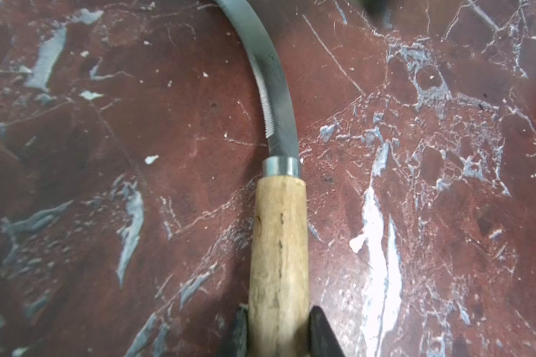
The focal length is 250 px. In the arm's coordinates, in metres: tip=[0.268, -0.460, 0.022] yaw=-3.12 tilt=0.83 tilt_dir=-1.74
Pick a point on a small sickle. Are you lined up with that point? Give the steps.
Small sickle: pixel (279, 230)
Spot straight below the gripper: (278, 316)
Gap right in the picture ≈ -0.002 m
Gap up in the picture ≈ 0.028 m
Picture right, in the arm's axes = (cos(yaw), sin(yaw)) = (cos(-3.12), sin(-3.12)) = (-1.000, -0.022)
Picture up, in the arm's axes = (-sin(yaw), cos(yaw)) = (0.022, -1.000)
Move = gap right · picture right + gap up · picture up = -0.002 · (-1.000, -0.022) + 0.028 · (0.022, -1.000) = (0.003, -0.028) m
New position = tip + move = (0.268, -0.460) + (0.003, -0.028) = (0.271, -0.488) m
Length of the move = √(0.003² + (-0.028)²) = 0.028 m
Lined up (within 0.02 m)? 0.028 ≥ 0.02, so no
